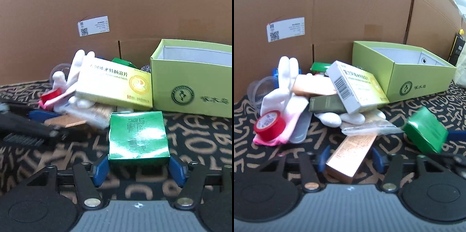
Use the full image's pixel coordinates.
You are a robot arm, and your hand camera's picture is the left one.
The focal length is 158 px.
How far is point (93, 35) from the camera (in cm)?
33.6
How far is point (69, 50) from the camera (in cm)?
36.3
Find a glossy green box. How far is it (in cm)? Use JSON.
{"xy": [138, 138], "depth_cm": 13.9}
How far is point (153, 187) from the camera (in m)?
0.15
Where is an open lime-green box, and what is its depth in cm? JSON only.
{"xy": [225, 89], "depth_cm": 20.1}
